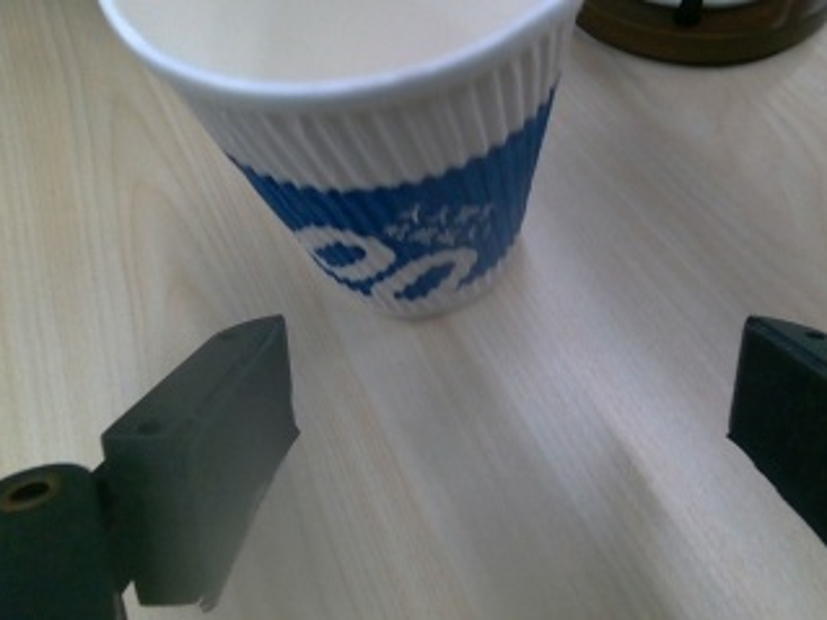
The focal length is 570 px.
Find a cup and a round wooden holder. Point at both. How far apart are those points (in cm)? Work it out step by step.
Cup: at (379, 136), depth ≈ 7.8 cm
Round wooden holder: at (742, 32), depth ≈ 17.7 cm
Gap across the image ≈ 11.9 cm
Depth gap = 17.7 − 7.8 = 9.9 cm
Total distance = √(gap across the image² + depth gap²) = √(11.9² + 9.9²) = 15.5 cm
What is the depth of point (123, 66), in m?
0.207
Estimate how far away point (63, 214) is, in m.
0.179
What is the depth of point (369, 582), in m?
0.129
